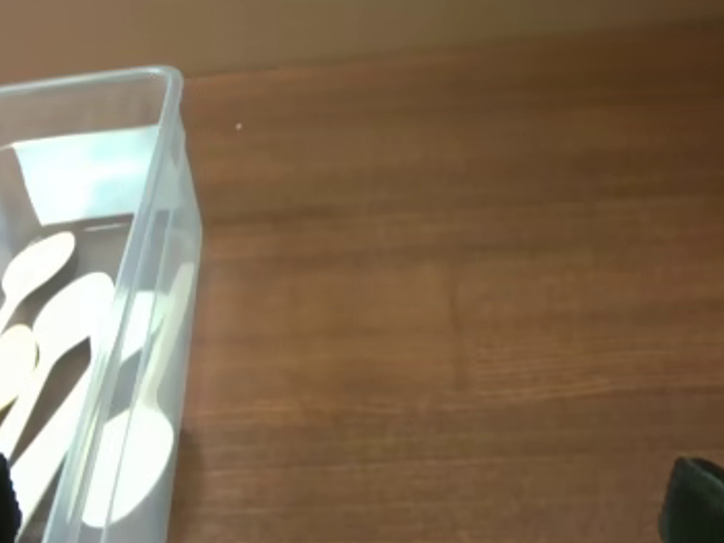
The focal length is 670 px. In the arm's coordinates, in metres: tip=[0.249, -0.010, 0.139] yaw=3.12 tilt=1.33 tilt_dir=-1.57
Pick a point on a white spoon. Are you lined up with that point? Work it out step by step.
White spoon: pixel (67, 323)
Going straight down, the gripper lands: below the image
Gap right in the image ≈ -0.154 m
Gap up in the image ≈ 0.188 m
Image right, in the arm's axes = (cos(yaw), sin(yaw)) = (cos(3.12), sin(3.12)) = (-1.000, 0.022)
Image up, in the arm's axes = (-sin(yaw), cos(yaw)) = (-0.022, -1.000)
Move = gap right × image right + gap up × image up = -0.154 × (-1.000, 0.022) + 0.188 × (-0.022, -1.000) = (0.150, -0.191) m
Target = tip + move = (0.249, -0.010) + (0.150, -0.191) = (0.399, -0.201) m
Distance to move = √(0.150² + (-0.191)²) = 0.243 m
Lined up (within 0.02 m)? 0.243 ≥ 0.02, so no
